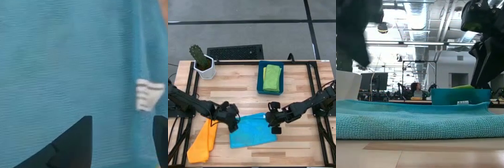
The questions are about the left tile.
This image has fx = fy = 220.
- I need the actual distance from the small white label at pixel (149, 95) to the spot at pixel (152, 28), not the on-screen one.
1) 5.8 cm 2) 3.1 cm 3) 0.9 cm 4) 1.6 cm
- 1
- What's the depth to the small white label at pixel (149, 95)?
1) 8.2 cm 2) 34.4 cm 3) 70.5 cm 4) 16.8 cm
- 4
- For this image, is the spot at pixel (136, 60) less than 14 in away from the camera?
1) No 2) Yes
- 2
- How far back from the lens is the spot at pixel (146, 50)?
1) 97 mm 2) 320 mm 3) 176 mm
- 3
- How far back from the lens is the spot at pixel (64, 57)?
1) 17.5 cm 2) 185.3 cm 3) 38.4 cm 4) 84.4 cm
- 1
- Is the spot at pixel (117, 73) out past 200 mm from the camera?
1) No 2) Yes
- 1
